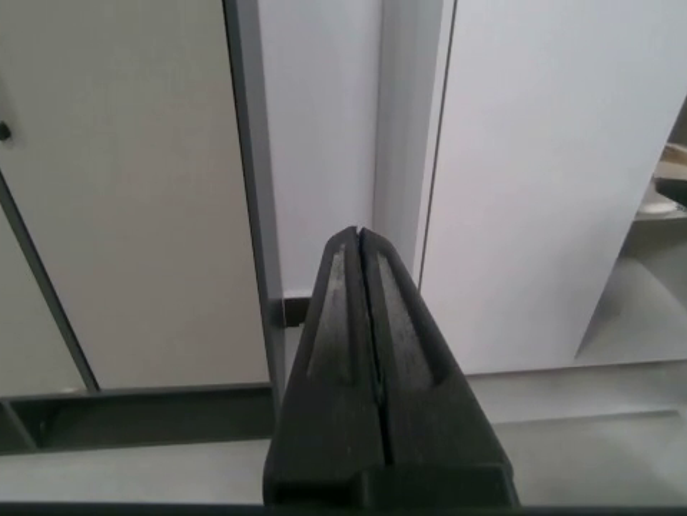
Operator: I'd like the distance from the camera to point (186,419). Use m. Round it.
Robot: 0.75 m
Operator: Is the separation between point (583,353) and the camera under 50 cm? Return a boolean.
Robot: false
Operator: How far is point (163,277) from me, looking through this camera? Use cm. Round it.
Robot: 55 cm
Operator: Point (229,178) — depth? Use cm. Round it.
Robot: 49 cm
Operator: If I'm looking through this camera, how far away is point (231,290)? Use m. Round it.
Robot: 0.57 m
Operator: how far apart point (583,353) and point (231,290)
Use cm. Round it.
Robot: 56 cm
